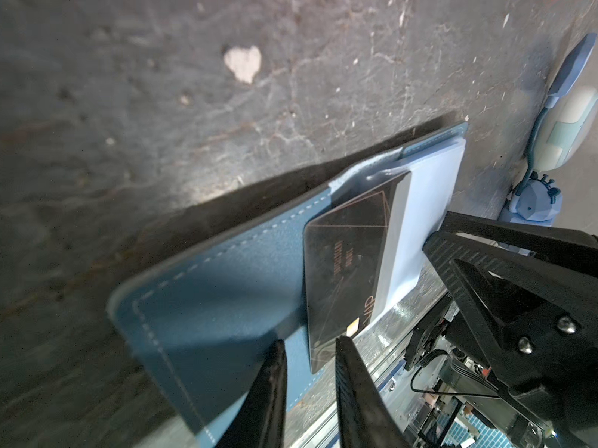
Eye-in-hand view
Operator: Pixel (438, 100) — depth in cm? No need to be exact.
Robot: about 11 cm
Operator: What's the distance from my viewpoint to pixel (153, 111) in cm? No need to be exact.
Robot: about 5 cm
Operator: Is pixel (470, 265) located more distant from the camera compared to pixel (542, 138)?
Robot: no
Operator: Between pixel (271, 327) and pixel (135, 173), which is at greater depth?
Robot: pixel (271, 327)
